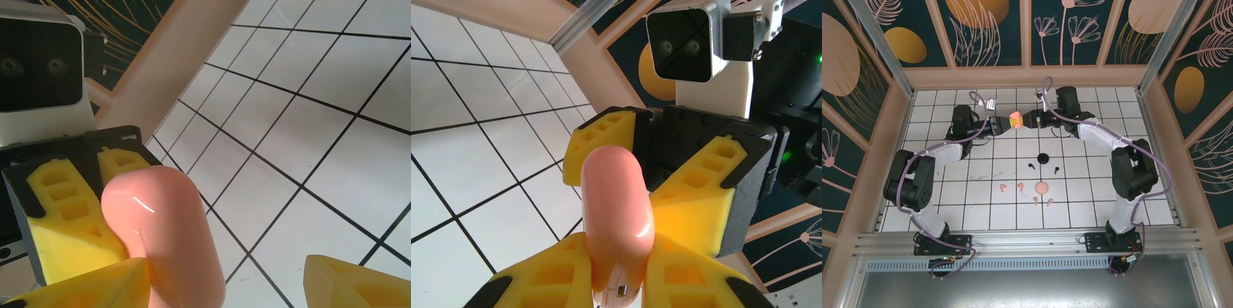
Query: how much do i slide the jaws over and up or down so they're lined up on the case at (163, 243)
[A] left 0.02 m, up 0.01 m
[B] right 0.02 m, up 0.01 m
Result: A
